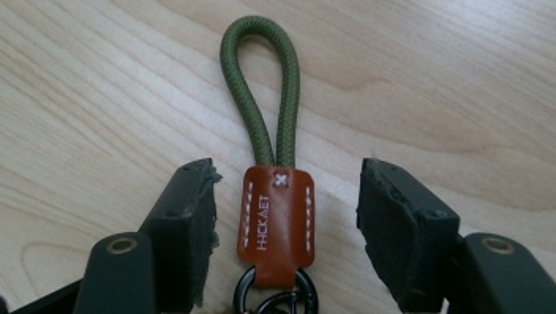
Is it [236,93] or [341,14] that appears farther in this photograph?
[341,14]

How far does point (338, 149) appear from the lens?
0.13m

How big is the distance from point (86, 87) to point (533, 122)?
0.18 metres

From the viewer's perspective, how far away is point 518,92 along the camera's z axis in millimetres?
144

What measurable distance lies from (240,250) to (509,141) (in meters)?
0.11

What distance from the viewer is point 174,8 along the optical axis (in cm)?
14.9

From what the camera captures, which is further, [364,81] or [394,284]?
[364,81]

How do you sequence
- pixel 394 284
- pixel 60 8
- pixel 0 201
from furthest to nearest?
pixel 60 8 > pixel 0 201 > pixel 394 284

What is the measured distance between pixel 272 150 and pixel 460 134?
0.240 ft

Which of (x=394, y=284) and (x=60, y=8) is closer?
(x=394, y=284)

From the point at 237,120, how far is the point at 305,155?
30 millimetres

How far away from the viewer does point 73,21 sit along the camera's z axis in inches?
5.70

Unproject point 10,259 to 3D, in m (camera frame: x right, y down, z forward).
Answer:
(-0.094, 0.036, 0.114)

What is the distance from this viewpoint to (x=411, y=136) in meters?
0.14

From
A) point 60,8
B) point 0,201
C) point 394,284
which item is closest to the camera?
point 394,284

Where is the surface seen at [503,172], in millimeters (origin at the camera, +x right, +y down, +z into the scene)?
(84, 6, 133)

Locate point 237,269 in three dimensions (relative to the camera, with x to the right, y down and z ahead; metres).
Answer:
(-0.014, 0.039, 0.117)

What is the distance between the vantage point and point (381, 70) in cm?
14.4

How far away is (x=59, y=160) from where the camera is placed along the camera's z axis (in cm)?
12.6

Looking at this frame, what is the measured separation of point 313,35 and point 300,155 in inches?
2.12

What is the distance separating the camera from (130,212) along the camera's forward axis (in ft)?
0.40

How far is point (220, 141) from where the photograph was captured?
131 millimetres

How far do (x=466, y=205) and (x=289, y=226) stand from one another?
0.221 ft
